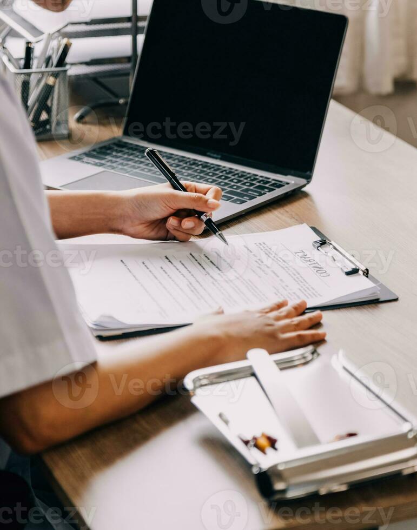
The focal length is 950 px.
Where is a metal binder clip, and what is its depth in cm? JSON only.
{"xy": [341, 257], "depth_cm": 96.9}
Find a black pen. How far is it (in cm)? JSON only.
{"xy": [181, 188], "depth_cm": 103.7}
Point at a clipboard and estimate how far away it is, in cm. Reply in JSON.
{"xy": [355, 266], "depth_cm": 95.1}
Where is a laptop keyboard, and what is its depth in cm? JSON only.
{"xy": [184, 170], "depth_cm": 118.0}
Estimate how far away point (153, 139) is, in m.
1.265
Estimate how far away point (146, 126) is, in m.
1.275
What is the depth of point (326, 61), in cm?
112.8
